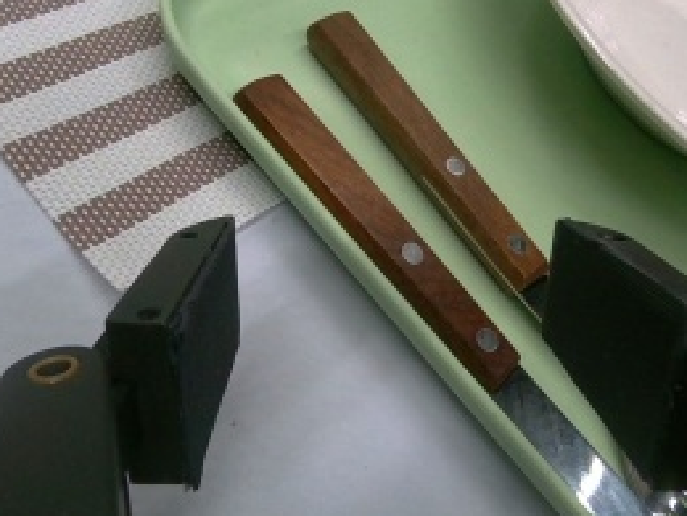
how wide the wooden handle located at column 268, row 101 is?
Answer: 0.013 metres
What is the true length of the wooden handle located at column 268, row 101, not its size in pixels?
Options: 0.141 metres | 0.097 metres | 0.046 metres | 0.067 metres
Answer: 0.097 metres
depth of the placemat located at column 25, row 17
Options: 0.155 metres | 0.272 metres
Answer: 0.155 metres
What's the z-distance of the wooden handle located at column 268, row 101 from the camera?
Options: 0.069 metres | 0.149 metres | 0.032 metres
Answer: 0.149 metres
